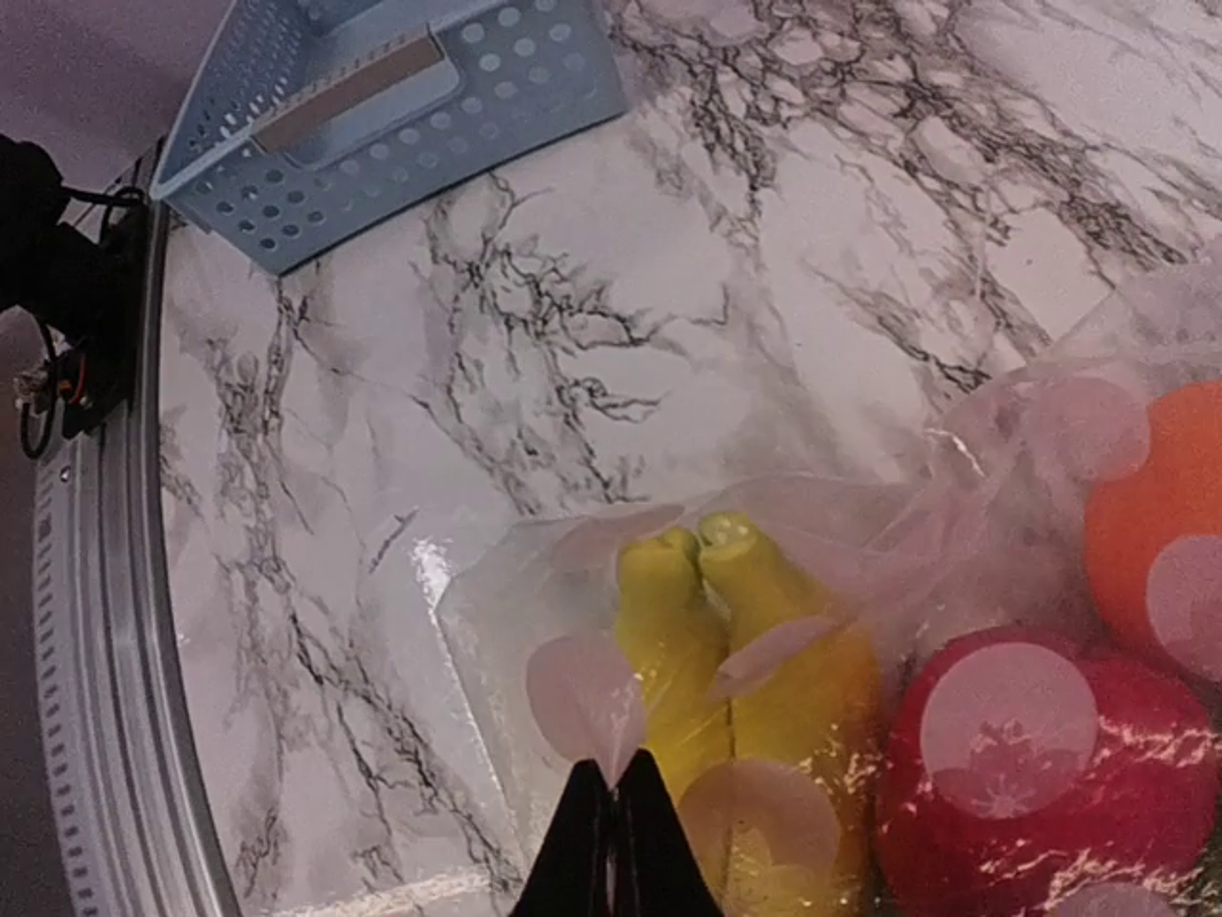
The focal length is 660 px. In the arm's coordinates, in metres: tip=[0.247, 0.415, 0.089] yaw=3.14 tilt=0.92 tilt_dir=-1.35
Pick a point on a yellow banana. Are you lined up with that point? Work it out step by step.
Yellow banana: pixel (808, 721)
Where the gripper would land if lowered vertically: (684, 764)
Gap right in the image ≈ 0.033 m
Gap up in the image ≈ 0.008 m
Image right, in the arm's axes = (cos(yaw), sin(yaw)) = (cos(3.14), sin(3.14)) = (-1.000, 0.002)
Image up, in the arm's axes = (-sin(yaw), cos(yaw)) = (-0.002, -1.000)
Move = gap right · image right + gap up · image up = 0.033 · (-1.000, 0.002) + 0.008 · (-0.002, -1.000) = (-0.033, -0.008) m
Target = tip + move = (0.247, 0.415) + (-0.033, -0.008) = (0.214, 0.407) m
Distance to move = √((-0.033)² + (-0.008)²) = 0.034 m
Lined up (within 0.02 m)? 0.034 ≥ 0.02, so no
